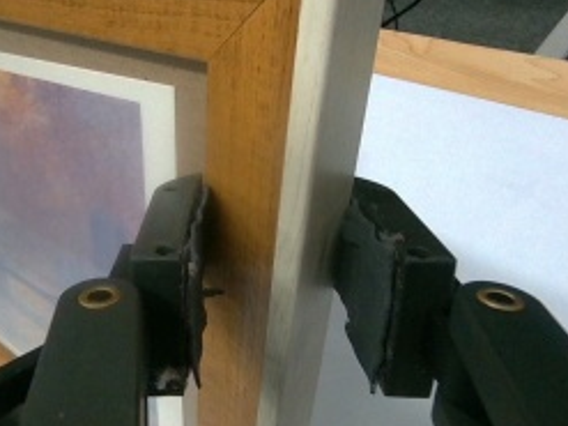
d(pixel (x=192, y=291), pixel (x=189, y=14)) (cm)	4.6
d(pixel (x=123, y=173), pixel (x=58, y=111)) (cm)	3.0
d(pixel (x=265, y=51), pixel (x=304, y=17)) (cm)	0.9
pixel (x=189, y=14) z distance from camera (cm)	8.3
